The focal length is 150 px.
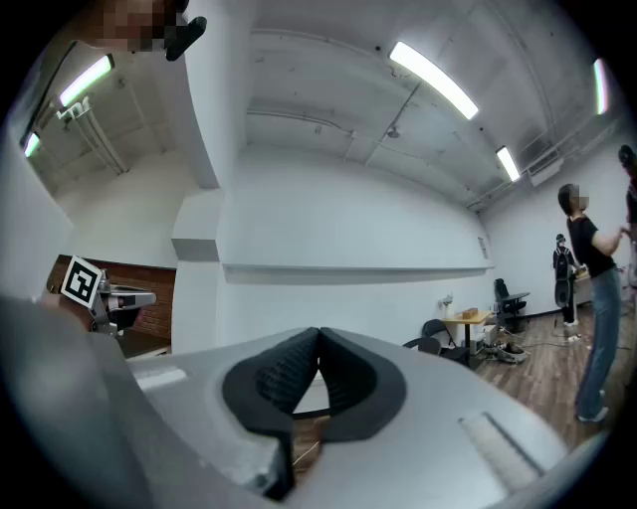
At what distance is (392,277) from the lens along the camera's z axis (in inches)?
68.83

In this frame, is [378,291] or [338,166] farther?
[338,166]

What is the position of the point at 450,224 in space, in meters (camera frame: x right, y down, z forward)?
(2.519, -0.553, 2.342)

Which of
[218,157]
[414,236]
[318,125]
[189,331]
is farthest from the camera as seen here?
[414,236]

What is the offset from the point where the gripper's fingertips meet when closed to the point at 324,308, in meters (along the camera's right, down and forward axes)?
(0.056, 0.497, 1.315)

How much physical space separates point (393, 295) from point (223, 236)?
1918 millimetres

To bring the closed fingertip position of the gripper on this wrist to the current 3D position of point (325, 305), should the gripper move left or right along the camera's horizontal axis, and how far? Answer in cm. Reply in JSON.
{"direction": "right", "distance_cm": 6.6}

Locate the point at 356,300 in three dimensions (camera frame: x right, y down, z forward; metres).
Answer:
(0.392, 0.512, 1.533)

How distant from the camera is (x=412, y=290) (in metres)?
1.780

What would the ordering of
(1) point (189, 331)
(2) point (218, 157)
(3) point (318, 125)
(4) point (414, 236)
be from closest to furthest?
(1) point (189, 331) < (2) point (218, 157) < (3) point (318, 125) < (4) point (414, 236)

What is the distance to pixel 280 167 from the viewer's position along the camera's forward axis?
5.414 feet

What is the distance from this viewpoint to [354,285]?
1.579 metres

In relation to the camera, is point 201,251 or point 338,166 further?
point 338,166

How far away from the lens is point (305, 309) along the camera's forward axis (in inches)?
53.87

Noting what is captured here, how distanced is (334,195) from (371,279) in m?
1.081

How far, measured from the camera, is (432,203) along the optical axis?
235.4cm

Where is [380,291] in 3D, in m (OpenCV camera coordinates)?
(0.704, 0.454, 1.644)

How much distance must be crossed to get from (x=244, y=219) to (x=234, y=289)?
26.33 inches

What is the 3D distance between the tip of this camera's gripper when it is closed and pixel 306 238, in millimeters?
1345

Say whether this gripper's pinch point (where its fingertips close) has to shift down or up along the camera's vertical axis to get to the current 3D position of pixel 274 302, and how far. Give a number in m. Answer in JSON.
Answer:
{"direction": "down", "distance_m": 0.408}

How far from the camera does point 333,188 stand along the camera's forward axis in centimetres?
174.8

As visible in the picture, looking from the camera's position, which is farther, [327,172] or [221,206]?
[327,172]

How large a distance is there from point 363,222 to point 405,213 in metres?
0.825

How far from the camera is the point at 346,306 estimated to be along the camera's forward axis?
1.483 m

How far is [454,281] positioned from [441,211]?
1.344 meters

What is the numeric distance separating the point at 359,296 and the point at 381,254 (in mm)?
522

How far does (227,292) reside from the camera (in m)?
1.226
